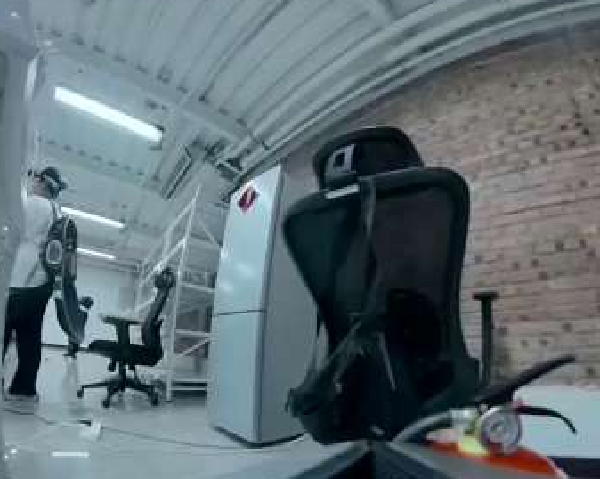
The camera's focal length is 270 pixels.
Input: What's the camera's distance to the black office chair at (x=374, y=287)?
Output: Approximately 0.492 metres
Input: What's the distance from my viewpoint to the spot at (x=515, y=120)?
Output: Approximately 1.151 metres
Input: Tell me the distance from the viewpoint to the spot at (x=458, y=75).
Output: Approximately 1.561 metres
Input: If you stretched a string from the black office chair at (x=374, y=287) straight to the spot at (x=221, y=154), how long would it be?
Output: Approximately 3.172 metres
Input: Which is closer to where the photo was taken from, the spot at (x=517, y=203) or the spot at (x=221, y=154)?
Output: The spot at (x=517, y=203)
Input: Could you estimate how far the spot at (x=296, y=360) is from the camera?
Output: Approximately 1.265 metres
